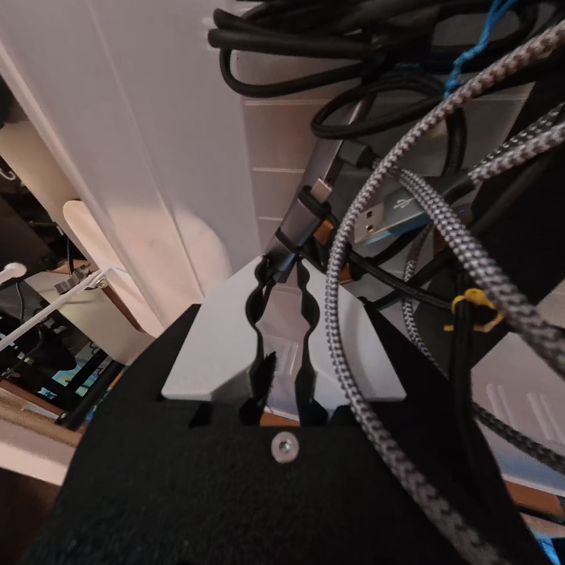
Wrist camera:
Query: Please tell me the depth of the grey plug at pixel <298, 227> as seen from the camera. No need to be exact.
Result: Roughly 12 cm from the viewpoint.
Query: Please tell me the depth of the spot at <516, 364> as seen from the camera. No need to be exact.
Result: Roughly 17 cm from the viewpoint.
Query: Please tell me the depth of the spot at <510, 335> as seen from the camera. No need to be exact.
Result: Roughly 18 cm from the viewpoint.
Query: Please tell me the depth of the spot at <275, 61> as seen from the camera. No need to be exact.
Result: Roughly 12 cm from the viewpoint.
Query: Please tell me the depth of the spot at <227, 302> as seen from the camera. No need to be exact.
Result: Roughly 10 cm from the viewpoint.
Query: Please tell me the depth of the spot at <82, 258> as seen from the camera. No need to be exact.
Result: Roughly 32 cm from the viewpoint.
